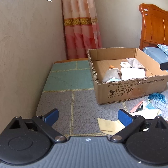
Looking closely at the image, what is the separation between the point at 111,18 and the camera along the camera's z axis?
0.975 m

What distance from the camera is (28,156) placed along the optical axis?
1.47 inches

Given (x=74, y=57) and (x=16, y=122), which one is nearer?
(x=16, y=122)

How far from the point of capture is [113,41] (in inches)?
46.00

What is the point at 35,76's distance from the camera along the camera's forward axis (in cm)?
30.6

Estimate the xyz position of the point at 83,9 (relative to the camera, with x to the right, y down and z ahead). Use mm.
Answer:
(-14, -614, 629)

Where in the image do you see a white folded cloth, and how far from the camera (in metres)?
(133,73), 0.321 metres

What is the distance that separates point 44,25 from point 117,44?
3.572ft

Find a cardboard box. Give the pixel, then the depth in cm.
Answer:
[132, 89], 23.6 cm

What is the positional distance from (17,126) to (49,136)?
4.5 cm

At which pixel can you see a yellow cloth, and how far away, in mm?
[110, 125], 207 mm

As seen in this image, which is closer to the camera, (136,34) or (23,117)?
(23,117)

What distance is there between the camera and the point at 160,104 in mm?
234

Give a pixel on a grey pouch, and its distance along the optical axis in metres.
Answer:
[135, 63], 0.344 metres

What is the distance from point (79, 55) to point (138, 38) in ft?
3.077

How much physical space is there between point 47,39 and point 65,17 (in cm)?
42.0

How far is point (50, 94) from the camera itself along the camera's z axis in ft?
1.026

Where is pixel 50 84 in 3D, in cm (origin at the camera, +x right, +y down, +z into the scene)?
(-13.0, 0.0, 35.6)

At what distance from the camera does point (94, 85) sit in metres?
0.264

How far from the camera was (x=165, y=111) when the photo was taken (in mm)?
210

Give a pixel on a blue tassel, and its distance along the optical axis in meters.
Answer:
(157, 97), 0.254 meters

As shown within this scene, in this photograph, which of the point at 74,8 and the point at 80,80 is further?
the point at 74,8
